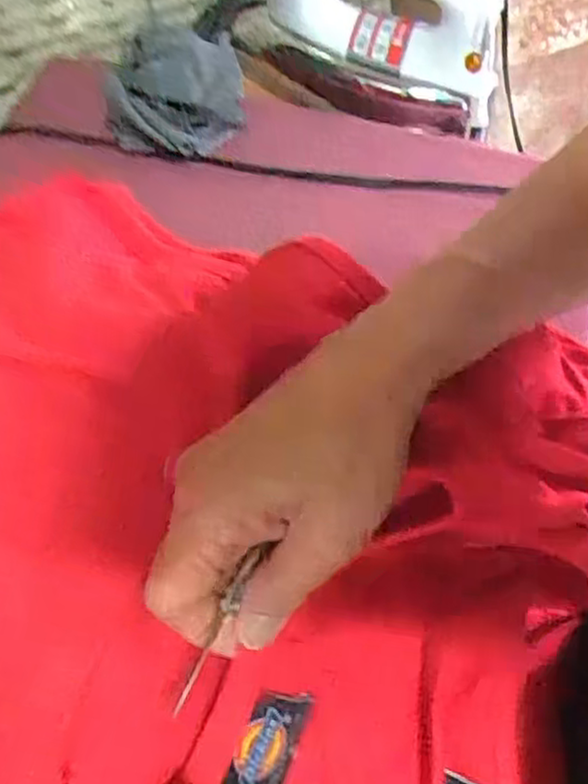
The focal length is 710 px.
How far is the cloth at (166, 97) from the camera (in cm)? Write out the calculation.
Opposite edges: (105, 92), (244, 92)
Real size ≈ 10.2 cm
Size in the image = 244 - 105 = 139 px
Distance from the camera = focal length * real size / size in the image = 710 * 10.2 / 139 = 52.1 cm
